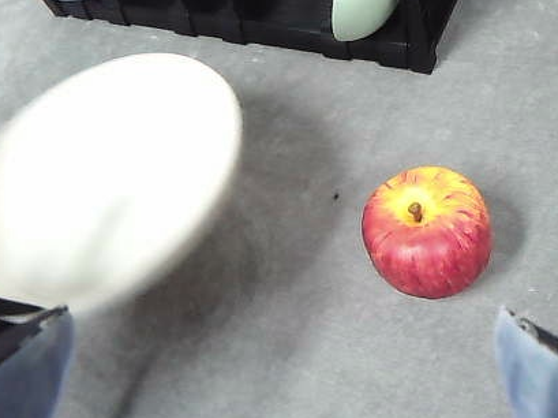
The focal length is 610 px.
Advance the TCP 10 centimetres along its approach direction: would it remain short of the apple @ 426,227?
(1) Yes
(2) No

1

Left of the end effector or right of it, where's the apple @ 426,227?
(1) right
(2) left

1

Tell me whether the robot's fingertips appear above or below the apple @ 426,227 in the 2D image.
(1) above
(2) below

2

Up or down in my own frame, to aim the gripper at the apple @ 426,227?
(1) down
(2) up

1

